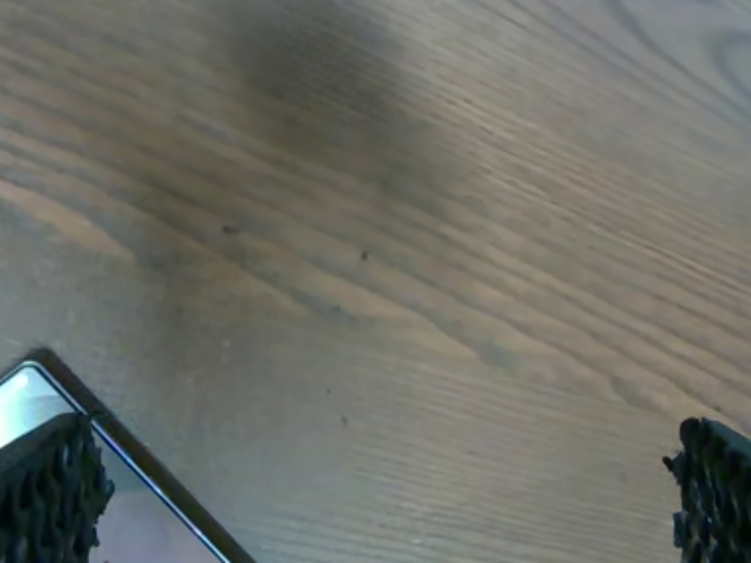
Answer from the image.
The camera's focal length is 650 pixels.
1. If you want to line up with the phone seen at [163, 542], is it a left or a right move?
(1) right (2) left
2
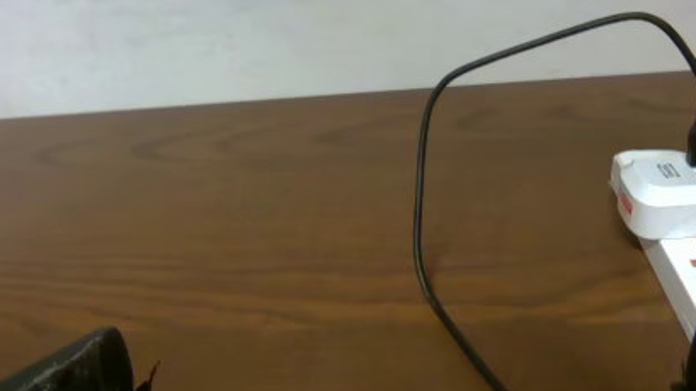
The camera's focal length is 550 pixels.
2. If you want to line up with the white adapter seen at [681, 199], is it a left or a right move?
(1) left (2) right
2
